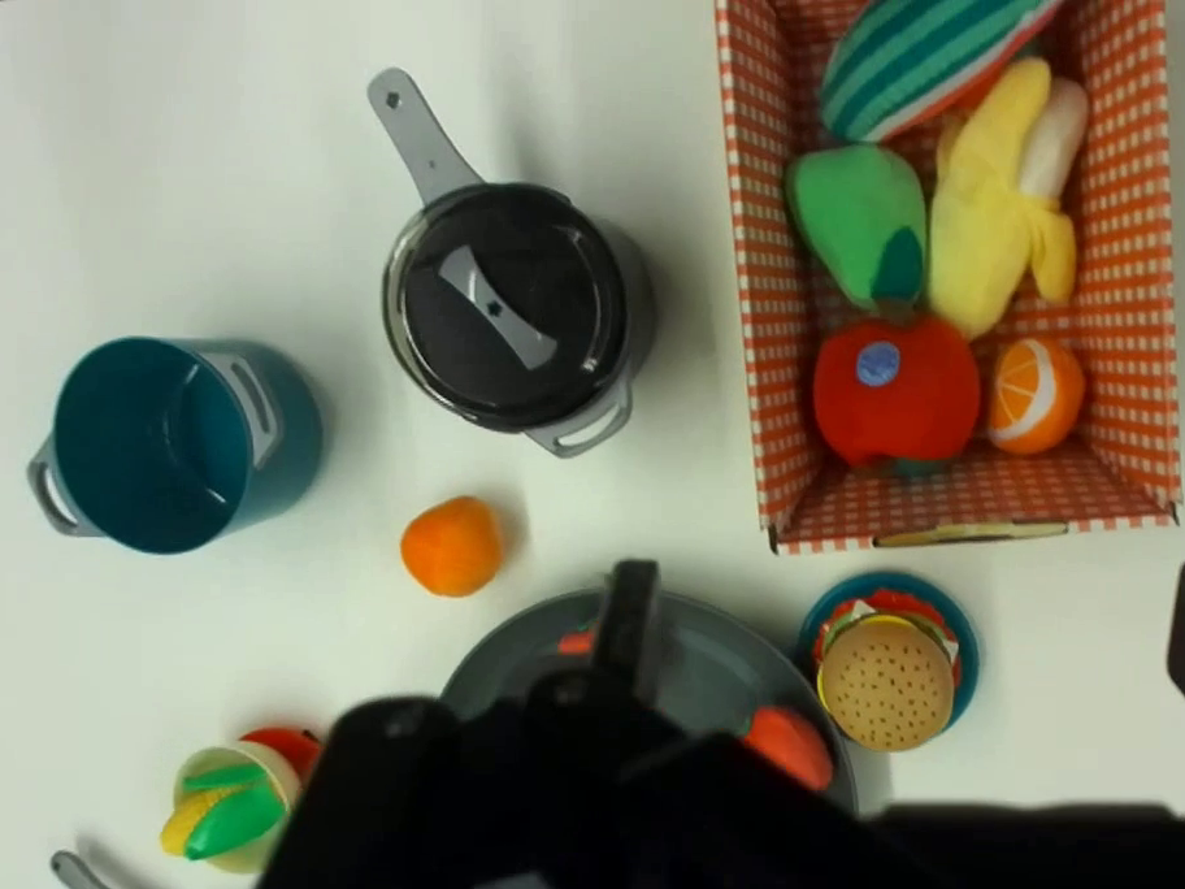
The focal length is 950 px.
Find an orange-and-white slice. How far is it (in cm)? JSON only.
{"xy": [1036, 394], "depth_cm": 45.8}
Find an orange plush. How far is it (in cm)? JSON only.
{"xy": [452, 547], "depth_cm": 52.4}
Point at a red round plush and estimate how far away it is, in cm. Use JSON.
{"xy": [897, 391], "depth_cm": 43.9}
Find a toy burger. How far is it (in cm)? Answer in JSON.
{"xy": [886, 682], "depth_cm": 48.0}
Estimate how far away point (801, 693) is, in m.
0.532
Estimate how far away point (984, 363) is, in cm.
49.9
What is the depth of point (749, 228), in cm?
41.6
